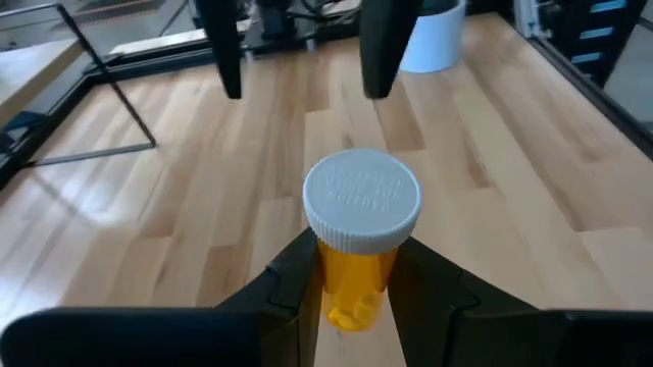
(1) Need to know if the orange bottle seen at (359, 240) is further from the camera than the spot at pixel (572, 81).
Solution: No
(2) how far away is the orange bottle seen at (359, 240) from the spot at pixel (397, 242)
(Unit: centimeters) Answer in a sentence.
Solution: The real-world distance between the spot at pixel (397, 242) and the orange bottle seen at (359, 240) is approximately 0.9 cm.
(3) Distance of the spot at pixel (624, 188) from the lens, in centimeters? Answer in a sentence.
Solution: Along the camera's viewing axis, the spot at pixel (624, 188) is 28.0 cm out.
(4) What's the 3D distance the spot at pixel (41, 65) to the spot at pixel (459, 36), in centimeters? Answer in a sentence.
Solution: The distance from the spot at pixel (41, 65) to the spot at pixel (459, 36) is 47.0 cm.
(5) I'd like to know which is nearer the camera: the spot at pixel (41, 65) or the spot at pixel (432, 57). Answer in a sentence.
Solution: Of the spot at pixel (41, 65) and the spot at pixel (432, 57), the one in front from the camera's view is the spot at pixel (41, 65).
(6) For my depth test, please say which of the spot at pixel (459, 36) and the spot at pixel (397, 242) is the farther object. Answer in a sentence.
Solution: Of the spot at pixel (459, 36) and the spot at pixel (397, 242), the more remote from the camera is the spot at pixel (459, 36).
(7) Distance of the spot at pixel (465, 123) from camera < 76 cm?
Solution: Yes
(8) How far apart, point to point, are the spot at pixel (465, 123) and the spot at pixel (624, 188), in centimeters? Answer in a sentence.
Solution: From the spot at pixel (465, 123) to the spot at pixel (624, 188) it is 15.2 cm.
